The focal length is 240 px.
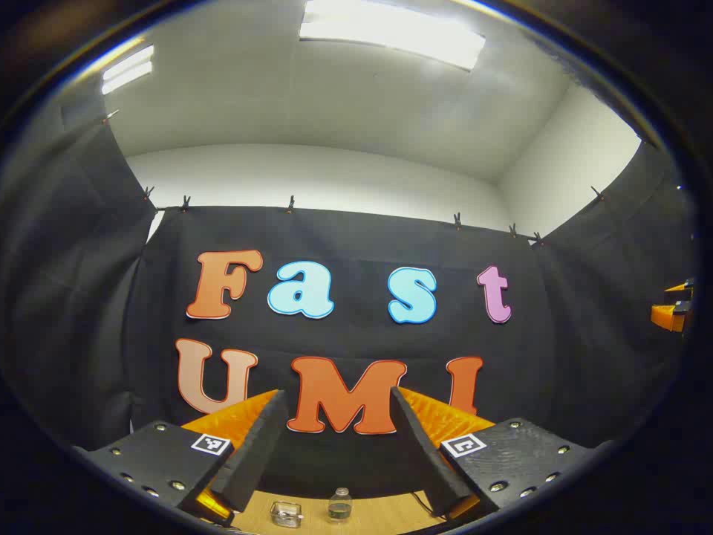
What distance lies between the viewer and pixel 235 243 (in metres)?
0.695

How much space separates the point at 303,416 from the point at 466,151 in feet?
7.114

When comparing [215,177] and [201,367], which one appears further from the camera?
[215,177]

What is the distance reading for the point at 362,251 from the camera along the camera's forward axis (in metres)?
0.743

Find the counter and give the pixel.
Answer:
[373, 517]

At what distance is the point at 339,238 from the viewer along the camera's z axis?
75.6 cm

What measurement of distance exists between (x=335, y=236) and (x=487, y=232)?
1.891 feet

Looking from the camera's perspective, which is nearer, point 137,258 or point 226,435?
point 226,435

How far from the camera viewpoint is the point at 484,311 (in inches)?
26.92

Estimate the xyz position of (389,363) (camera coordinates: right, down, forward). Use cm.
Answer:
(9.5, 29.7, 59.8)

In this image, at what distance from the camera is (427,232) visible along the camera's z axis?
2.651 feet

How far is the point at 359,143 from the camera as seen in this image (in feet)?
5.339

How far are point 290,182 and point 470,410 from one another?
1.587m

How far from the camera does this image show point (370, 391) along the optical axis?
1.860 ft

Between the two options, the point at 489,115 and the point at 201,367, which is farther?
the point at 489,115

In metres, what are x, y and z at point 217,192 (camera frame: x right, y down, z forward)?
(-0.863, -0.551, 1.250)

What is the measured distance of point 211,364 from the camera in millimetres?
535

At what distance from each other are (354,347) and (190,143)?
2.143m
